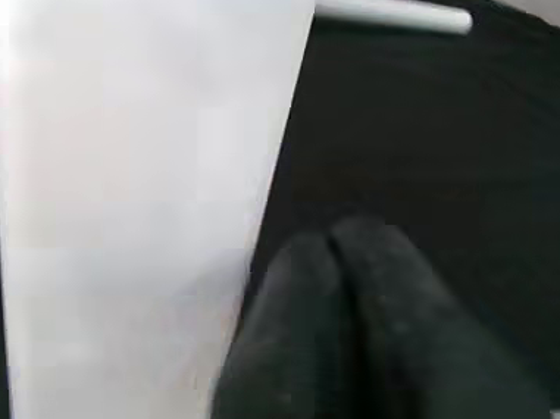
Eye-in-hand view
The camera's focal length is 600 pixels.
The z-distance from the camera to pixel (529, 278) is 342 millimetres.
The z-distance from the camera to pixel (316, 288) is 74 millimetres.
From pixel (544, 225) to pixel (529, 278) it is 64 millimetres.
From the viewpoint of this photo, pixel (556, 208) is 412 millimetres away.
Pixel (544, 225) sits 390 millimetres from the camera.
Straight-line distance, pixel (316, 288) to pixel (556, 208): 386 millimetres.
